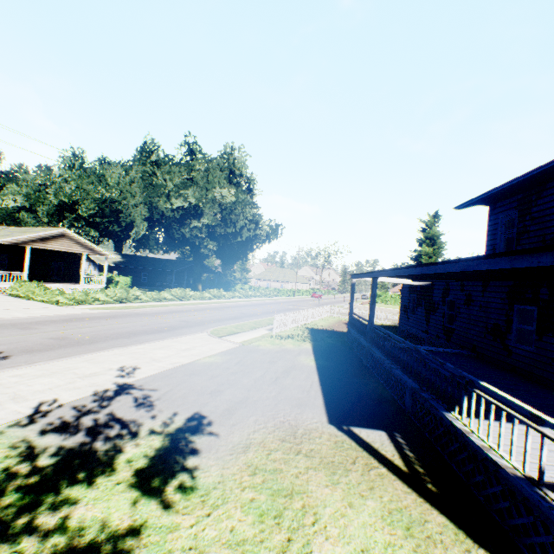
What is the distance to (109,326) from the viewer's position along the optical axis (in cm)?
1591

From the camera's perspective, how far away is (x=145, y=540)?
12.0ft

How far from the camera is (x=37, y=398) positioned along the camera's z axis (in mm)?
6996

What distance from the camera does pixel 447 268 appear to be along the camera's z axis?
654cm

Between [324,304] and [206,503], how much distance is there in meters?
47.4

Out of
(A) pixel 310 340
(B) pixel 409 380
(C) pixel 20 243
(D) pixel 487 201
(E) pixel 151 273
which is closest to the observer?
(B) pixel 409 380

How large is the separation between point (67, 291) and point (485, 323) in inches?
1357

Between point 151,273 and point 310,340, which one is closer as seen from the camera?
point 310,340

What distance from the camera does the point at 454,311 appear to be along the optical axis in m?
14.9

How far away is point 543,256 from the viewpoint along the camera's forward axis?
398cm

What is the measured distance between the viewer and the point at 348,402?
340 inches

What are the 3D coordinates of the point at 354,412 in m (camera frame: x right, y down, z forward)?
(2.23, 3.90, 7.97)

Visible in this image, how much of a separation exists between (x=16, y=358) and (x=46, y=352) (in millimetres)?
964

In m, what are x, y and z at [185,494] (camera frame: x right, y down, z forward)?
(-1.47, 3.51, 4.46)

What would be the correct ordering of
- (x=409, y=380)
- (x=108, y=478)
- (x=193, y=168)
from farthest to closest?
(x=193, y=168) → (x=409, y=380) → (x=108, y=478)

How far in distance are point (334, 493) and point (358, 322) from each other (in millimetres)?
11509

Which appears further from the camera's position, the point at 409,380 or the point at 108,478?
the point at 409,380

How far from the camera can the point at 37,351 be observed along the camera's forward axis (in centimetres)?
1059

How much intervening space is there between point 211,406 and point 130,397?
2.25 metres

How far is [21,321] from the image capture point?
49.6 ft

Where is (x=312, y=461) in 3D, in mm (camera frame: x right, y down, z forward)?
(706, 3724, 5582)

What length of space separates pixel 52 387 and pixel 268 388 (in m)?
6.15

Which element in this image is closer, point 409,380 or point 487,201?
point 409,380
